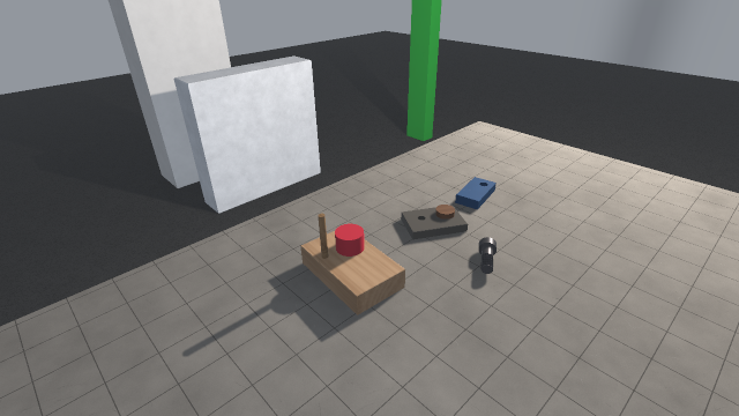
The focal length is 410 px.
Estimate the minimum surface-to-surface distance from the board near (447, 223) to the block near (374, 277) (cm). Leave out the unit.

6

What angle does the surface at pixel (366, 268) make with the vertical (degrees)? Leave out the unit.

90

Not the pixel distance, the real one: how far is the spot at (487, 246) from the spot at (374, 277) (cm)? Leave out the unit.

13

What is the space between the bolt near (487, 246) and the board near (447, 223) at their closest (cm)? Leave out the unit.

4

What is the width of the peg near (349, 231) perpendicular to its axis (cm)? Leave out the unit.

3

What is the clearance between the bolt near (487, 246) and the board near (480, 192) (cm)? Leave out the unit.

8

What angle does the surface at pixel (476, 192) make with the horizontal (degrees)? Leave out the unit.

2

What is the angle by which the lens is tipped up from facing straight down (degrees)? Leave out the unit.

59

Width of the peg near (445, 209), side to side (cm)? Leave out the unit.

2

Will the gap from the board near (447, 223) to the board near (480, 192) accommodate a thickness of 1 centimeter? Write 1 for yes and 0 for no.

1

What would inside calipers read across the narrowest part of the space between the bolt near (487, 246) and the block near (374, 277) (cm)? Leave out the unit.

8

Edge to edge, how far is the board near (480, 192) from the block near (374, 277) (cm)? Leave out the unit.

16

